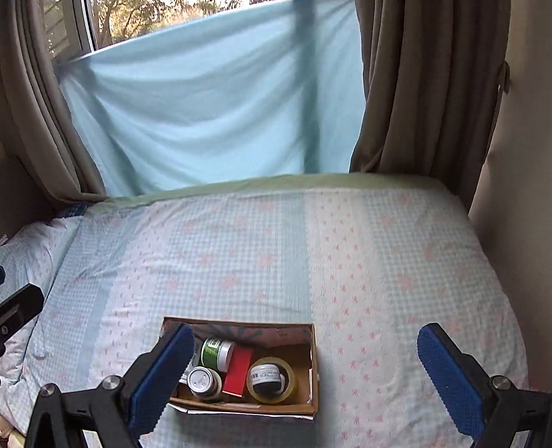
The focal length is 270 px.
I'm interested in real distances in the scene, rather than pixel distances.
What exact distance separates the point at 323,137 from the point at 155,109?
28.07 inches

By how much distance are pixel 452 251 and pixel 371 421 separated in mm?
491

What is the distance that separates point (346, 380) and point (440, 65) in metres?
0.877

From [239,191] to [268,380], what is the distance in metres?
0.627

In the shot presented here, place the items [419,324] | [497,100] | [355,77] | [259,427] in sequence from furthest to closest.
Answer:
1. [355,77]
2. [497,100]
3. [419,324]
4. [259,427]

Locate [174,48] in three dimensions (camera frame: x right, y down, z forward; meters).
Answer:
(-0.393, -0.665, 0.783)

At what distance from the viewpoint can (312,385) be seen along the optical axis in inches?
15.00

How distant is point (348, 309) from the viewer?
0.553m

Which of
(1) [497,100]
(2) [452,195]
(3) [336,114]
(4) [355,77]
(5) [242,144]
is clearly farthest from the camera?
(5) [242,144]

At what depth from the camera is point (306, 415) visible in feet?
1.128

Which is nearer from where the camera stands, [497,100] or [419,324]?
[419,324]

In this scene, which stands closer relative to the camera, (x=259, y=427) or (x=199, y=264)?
(x=259, y=427)

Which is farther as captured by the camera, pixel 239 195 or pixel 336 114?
pixel 336 114

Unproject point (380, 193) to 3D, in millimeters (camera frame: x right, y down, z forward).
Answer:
(325, -101, 788)

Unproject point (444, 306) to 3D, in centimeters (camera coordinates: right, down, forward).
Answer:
(38.8, 18.7, 50.2)

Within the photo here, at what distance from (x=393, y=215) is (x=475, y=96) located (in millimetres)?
513

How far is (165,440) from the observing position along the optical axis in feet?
1.251

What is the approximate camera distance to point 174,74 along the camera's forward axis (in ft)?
2.800

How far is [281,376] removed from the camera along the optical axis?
1.447 feet

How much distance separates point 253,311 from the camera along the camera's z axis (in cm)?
58.4

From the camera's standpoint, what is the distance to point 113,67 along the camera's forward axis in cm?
80.2

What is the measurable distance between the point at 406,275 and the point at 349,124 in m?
0.657

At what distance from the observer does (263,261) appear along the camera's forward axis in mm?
680
